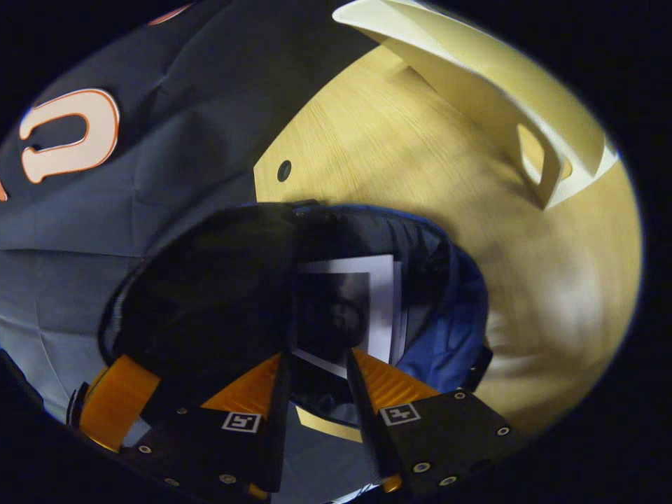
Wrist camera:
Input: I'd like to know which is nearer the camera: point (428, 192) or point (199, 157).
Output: Between point (428, 192) and point (199, 157), the one closer to the camera is point (428, 192).
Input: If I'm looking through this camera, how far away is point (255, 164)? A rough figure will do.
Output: In camera coordinates, point (255, 164) has a depth of 57 cm.
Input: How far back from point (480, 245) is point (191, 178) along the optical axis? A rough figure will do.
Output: Along the optical axis, point (191, 178) is offset behind point (480, 245) by 25 cm.
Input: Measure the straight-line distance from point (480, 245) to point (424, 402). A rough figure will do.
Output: The segment joining point (480, 245) and point (424, 402) has a length of 19 cm.
